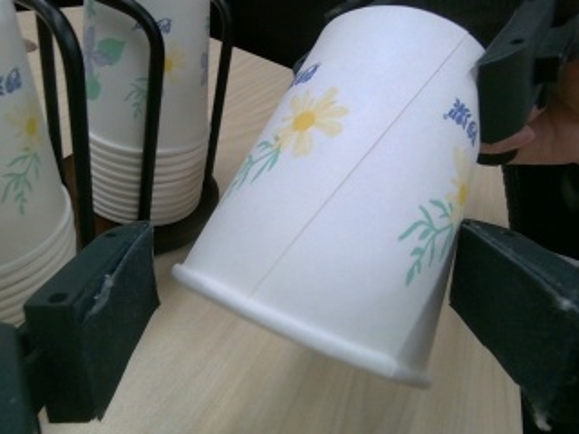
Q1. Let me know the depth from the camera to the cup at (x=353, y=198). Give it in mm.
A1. 81 mm from the camera.

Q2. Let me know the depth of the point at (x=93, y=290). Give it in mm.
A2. 62 mm from the camera.

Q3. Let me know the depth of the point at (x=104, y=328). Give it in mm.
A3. 64 mm from the camera.

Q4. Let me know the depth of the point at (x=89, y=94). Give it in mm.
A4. 181 mm from the camera.

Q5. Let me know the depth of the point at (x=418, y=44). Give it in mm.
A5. 92 mm from the camera.

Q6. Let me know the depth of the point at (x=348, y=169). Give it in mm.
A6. 83 mm from the camera.

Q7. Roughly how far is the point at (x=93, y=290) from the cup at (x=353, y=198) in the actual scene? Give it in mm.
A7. Just about 51 mm.

